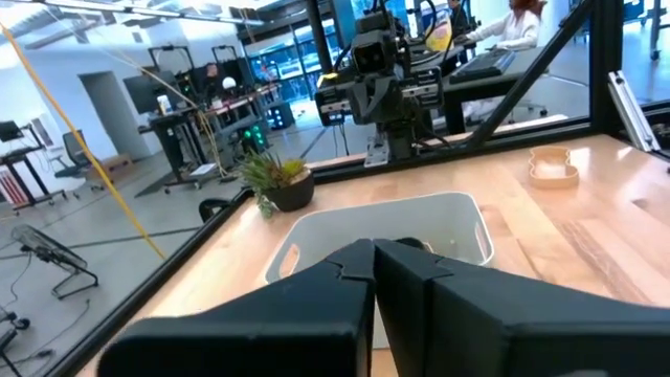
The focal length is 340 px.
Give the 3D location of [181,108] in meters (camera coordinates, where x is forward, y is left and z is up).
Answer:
(4.269, 1.975, 1.062)

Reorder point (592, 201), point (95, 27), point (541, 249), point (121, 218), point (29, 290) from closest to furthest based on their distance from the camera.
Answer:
point (541, 249)
point (592, 201)
point (29, 290)
point (121, 218)
point (95, 27)

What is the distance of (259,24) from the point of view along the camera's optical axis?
15.569 ft

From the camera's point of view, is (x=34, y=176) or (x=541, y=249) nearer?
(x=541, y=249)

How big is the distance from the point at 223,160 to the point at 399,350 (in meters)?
4.862

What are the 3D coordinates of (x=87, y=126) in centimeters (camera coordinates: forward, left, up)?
(484.6, 361.6, 95.5)

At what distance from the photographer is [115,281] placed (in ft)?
8.472

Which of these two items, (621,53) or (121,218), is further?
(121,218)

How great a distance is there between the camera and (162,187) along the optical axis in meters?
4.659

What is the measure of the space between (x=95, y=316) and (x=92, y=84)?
398.6cm

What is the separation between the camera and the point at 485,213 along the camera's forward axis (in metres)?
0.458

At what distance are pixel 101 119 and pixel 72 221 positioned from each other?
5.311 feet

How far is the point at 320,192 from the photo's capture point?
2.313 feet

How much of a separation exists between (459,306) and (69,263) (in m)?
3.388

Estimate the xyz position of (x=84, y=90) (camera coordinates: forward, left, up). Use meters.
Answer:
(4.740, 3.583, 1.438)

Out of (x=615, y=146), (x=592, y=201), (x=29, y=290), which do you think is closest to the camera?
(x=592, y=201)

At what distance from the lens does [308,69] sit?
4.659m

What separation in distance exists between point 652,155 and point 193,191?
14.680 ft

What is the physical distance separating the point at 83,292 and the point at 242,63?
10.891 feet

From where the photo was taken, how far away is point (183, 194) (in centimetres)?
431.8

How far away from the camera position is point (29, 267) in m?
3.266

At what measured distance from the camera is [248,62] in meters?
4.619

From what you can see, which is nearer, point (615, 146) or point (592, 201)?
point (592, 201)
